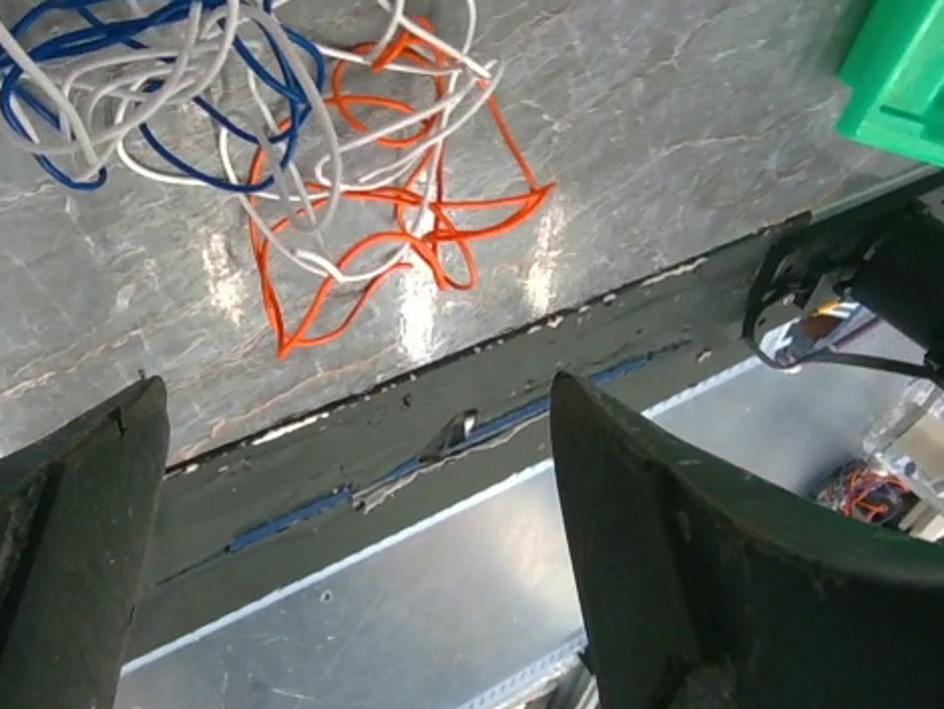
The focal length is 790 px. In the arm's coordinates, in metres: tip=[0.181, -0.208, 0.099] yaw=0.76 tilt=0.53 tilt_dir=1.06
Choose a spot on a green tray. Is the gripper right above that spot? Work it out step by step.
Green tray: at (920, 69)
Where the gripper would land: (190, 167)
Error right in the image: about 0.274 m
Error up in the image: about -0.021 m (measured in the arm's xy plane; from this camera angle, the point appears above the landing spot)
Image right, in the arm's axes = (cos(yaw), sin(yaw)) = (cos(0.76), sin(0.76)) = (0.725, 0.689)
Image up, in the arm's axes = (-sin(yaw), cos(yaw)) = (-0.689, 0.725)
Move = error right * image right + error up * image up = 0.274 * (0.725, 0.689) + (-0.021) * (-0.689, 0.725) = (0.213, 0.174) m
Target = tip + move = (0.181, -0.208) + (0.213, 0.174) = (0.394, -0.034) m
Length of the move = sqrt(0.213^2 + 0.174^2) = 0.275 m
Lined up (within 0.02 m)? 0.275 >= 0.02, so no
